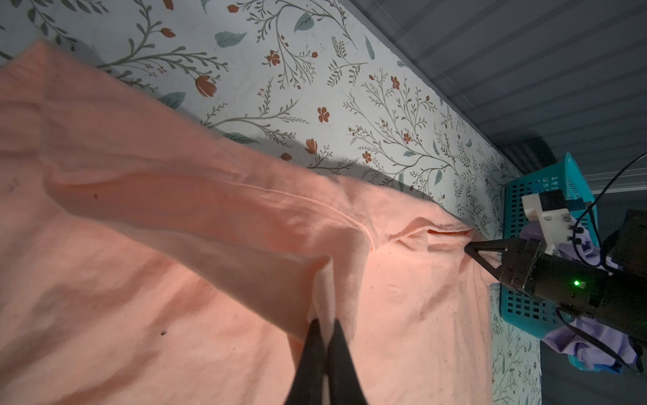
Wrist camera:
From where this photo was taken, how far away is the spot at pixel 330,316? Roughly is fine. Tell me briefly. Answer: Around 4 inches.
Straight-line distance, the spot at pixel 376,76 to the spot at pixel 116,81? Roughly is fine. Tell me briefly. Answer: Best guess: 11 inches.
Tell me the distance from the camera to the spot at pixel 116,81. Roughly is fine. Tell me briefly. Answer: Its depth is about 6 inches.
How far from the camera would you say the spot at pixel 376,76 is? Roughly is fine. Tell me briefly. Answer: The camera is 12 inches from the spot at pixel 376,76.
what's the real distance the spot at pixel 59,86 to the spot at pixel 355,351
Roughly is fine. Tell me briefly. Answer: Approximately 12 inches.
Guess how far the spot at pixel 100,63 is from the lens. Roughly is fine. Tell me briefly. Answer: Approximately 6 inches.
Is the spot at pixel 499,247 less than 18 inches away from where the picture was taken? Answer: Yes.
